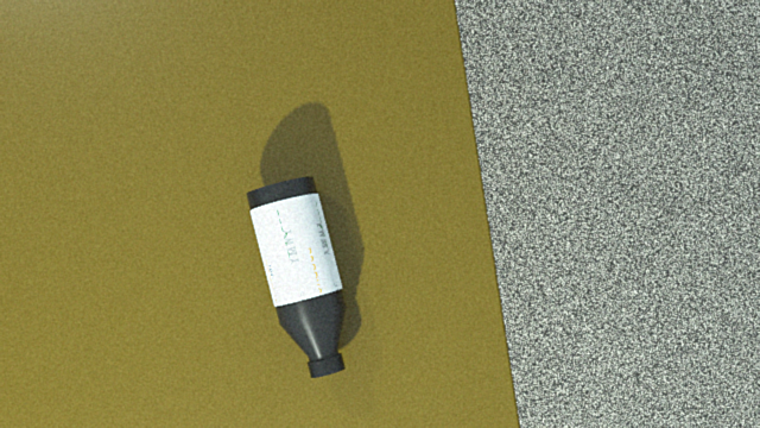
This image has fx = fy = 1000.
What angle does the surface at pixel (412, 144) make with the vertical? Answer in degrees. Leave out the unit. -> 90
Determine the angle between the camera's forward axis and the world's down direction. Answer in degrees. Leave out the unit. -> 2
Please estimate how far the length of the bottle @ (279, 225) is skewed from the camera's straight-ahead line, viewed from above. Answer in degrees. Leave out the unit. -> 15
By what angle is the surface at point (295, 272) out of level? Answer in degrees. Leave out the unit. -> 7
